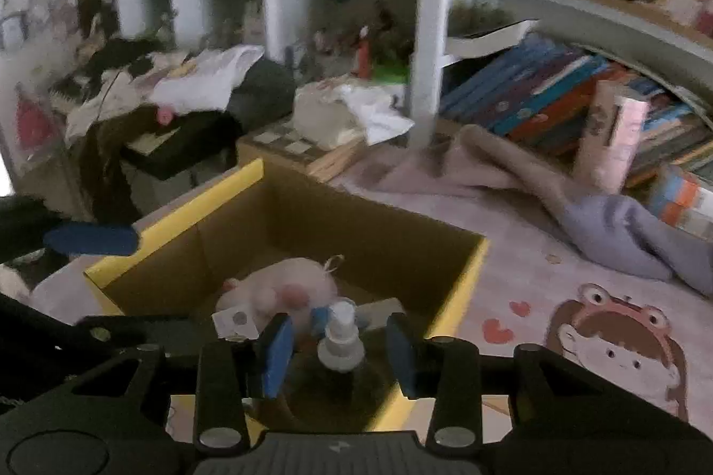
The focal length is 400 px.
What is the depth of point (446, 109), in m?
0.677
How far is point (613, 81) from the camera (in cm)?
46.2
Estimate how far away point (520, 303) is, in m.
0.398
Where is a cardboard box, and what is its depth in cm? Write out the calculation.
Position in the image: (274, 142)
Edge pixels: (241, 137), (356, 160)
Size in the image = sqrt((356 - 241)**2 + (160 - 137)**2) = 117 px
Real size ~ 18.3 cm
Distance from the camera = focal length * real size / size in the image = 400 * 18.3 / 117 = 62.6 cm
